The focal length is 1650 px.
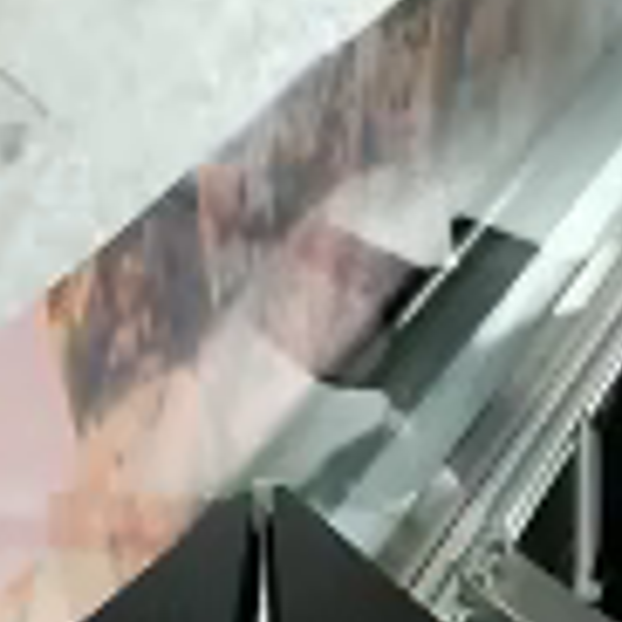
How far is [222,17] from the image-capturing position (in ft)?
1.41

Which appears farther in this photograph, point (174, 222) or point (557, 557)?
point (557, 557)

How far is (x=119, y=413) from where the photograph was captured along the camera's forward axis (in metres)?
0.45

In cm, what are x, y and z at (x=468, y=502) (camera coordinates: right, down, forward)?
(6.7, 8.2, 70.9)

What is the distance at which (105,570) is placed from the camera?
47.3cm

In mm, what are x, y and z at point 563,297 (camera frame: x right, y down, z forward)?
(117, -6, 767)

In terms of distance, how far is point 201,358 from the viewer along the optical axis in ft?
1.57

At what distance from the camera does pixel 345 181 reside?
53.6 cm

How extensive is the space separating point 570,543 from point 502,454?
0.10 meters

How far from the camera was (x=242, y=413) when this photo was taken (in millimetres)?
512

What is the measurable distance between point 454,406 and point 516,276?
0.211 feet

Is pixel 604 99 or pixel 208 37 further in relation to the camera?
pixel 604 99

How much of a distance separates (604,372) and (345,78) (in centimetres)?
31.0

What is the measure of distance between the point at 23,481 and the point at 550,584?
1.067 ft

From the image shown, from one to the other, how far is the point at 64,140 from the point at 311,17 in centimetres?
11.2

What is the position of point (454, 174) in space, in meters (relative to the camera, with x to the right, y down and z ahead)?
(0.053, -0.051, 0.608)

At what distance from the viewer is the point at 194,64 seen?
426 millimetres

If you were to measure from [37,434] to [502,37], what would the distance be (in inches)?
10.90

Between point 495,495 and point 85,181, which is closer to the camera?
point 85,181

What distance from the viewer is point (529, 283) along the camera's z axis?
707 mm

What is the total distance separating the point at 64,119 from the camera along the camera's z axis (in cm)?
38.3
